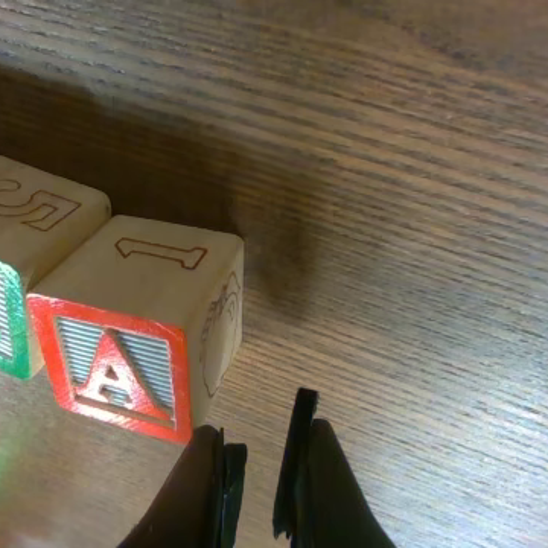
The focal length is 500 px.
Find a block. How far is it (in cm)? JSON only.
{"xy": [136, 305], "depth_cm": 8.2}
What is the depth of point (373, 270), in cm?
9.5
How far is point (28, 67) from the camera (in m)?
0.095
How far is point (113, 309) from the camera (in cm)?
8.1
